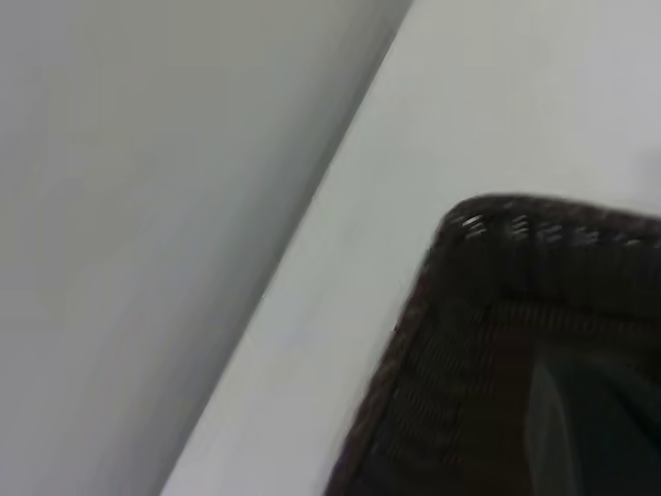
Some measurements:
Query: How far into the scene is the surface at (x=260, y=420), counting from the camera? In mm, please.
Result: about 563 mm
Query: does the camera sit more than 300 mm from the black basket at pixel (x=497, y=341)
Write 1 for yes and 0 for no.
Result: 1
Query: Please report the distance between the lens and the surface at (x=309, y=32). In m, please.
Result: about 0.659 m
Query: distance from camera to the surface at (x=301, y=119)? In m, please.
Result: about 0.682 m
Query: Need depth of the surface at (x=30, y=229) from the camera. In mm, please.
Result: about 442 mm
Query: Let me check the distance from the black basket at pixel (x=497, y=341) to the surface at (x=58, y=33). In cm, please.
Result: about 38.4 cm
